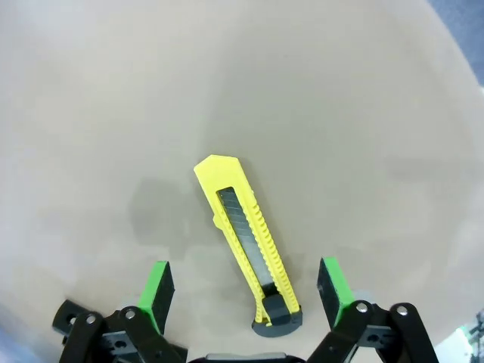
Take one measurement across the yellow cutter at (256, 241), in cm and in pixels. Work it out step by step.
Physical size ≈ 2.4 cm
Edges: (232, 251), (271, 236)
Apparent size = √((271 − 232)² + (251 − 236)²) = 42 px
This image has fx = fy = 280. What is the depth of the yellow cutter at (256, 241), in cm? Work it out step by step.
Distance = focal length × physical size ÷ apparent size = 280 × 2.4 ÷ 42 = 16.0 cm
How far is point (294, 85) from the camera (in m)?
0.126
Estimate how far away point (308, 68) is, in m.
0.123
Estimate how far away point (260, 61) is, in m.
0.122
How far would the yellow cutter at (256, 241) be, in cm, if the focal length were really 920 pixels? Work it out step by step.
Distance = focal length × physical size ÷ apparent size = 920 × 2.4 ÷ 42 = 52.6 cm
